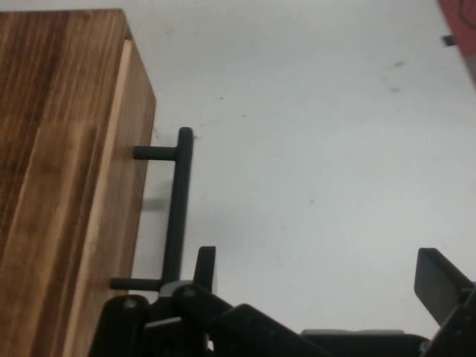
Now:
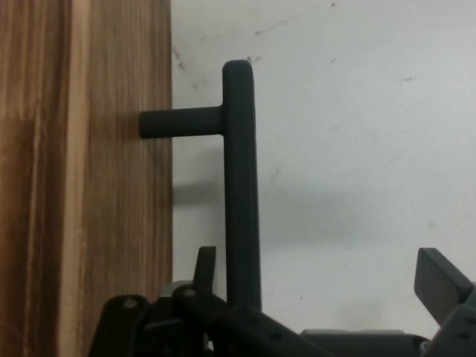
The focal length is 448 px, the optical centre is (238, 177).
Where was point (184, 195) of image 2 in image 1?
[148, 204]
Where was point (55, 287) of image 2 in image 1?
[93, 194]
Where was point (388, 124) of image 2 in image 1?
[265, 177]
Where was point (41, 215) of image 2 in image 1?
[92, 165]
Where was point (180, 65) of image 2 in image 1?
[156, 136]
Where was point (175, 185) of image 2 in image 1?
[144, 197]
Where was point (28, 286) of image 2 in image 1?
[83, 191]
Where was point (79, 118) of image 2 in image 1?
[112, 133]
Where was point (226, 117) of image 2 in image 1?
[178, 153]
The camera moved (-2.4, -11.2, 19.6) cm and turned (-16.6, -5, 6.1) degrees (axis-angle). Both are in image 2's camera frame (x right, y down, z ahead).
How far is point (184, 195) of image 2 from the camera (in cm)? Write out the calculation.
Same point in image 1: (148, 204)
Lens distortion: small
Corrected for the turn = (148, 204) rotated by (16.6, 5, -6.1) degrees = (183, 81)
Disparity in y = 81 − 195 = -114 px
Pixels from centre = 81 − 177 = -96 px
Depth = (focal length × move down − pixels from centre × move ahead) / disparity = (448 × (-11.2) − (-96) × 19.6) / (-114) = (-5017.6 − (-1881.6)) / (-114) = -3136 / (-114) = 27.5 cm
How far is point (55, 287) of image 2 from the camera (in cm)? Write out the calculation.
Same point in image 1: (93, 194)
Lens distortion: small
Corrected for the turn = (93, 194) rotated by (16.6, 5, -6.1) degrees = (128, 77)
Disparity in y = 77 − 287 = -210 px
Pixels from centre = 77 − 177 = -100 px
Depth = (focal length × move down − pixels from centre × move ahead) / disparity = (448 × (-11.2) − (-100) × 19.6) / (-210) = (-5017.6 − (-1960)) / (-210) = -3057.6 / (-210) = 14.6 cm
